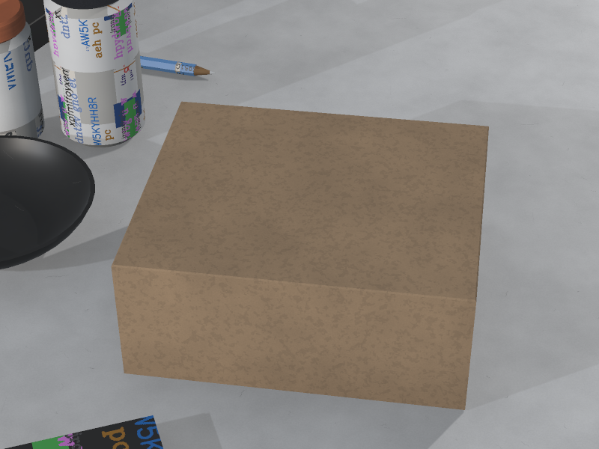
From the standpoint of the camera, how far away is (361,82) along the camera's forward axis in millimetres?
1010

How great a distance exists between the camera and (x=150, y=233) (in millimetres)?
726

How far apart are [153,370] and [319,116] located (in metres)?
0.195

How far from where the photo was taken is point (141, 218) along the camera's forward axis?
29.05 inches

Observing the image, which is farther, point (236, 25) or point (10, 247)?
point (236, 25)

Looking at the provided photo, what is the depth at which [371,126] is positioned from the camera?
812 mm

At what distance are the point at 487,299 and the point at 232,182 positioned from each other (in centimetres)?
17.7

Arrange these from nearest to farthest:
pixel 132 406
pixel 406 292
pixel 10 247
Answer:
pixel 406 292 → pixel 132 406 → pixel 10 247

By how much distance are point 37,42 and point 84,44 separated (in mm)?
181

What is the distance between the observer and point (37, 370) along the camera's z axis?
0.758 metres

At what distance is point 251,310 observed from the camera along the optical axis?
0.709 m

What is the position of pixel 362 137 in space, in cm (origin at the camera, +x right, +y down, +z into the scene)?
(3.9, -5.4, 80.2)

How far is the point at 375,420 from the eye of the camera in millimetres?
725

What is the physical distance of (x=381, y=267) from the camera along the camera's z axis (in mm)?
702

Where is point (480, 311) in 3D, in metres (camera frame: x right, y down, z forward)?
(0.111, 0.054, 0.797)

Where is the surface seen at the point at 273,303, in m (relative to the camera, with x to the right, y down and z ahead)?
(-0.014, 0.043, 0.703)

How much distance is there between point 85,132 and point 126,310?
240 millimetres

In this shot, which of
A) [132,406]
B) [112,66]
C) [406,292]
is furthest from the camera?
[112,66]

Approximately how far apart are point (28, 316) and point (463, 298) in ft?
0.911

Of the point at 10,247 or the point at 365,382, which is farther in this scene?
the point at 10,247

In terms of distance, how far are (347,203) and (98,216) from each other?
0.680 ft

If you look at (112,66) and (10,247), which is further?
(112,66)

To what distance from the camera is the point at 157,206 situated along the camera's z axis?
2.450 feet
